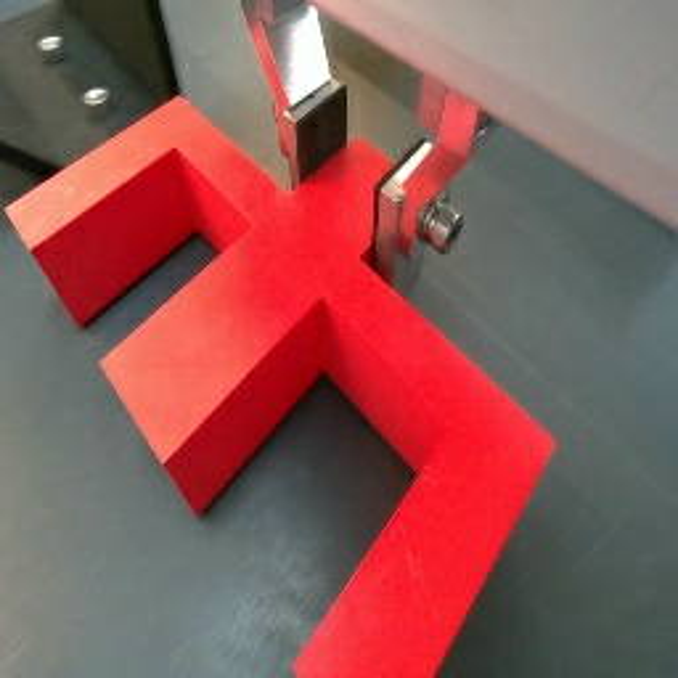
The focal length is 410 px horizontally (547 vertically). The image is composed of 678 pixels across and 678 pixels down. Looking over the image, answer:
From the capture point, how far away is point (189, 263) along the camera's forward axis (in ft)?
0.551

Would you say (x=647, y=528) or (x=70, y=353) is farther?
(x=70, y=353)

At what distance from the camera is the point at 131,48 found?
19.6 centimetres

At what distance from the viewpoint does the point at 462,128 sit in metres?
0.107

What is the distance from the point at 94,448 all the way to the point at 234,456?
1.81 inches

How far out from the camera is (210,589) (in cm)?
11.3

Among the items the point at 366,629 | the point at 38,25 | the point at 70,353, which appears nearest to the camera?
the point at 366,629

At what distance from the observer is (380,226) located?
0.126 meters

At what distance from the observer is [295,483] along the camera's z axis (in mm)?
126

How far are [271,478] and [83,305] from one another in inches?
3.33

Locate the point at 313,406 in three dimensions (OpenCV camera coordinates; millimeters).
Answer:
(-6, 17, 137)

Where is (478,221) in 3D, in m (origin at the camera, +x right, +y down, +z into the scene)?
(0.062, -0.038, 0.176)

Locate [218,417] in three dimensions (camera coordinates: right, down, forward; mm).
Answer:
(-31, 16, 113)

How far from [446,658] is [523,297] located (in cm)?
10.0

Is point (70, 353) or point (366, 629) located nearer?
point (366, 629)

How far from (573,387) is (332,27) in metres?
0.201

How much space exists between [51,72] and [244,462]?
192 mm

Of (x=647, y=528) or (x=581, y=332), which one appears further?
(x=581, y=332)

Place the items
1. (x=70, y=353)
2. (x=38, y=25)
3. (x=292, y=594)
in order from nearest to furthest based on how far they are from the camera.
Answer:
1. (x=292, y=594)
2. (x=70, y=353)
3. (x=38, y=25)

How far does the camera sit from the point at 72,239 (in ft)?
0.466

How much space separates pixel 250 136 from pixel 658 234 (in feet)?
0.605

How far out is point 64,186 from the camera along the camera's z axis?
14.6cm

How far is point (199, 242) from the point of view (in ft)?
0.564
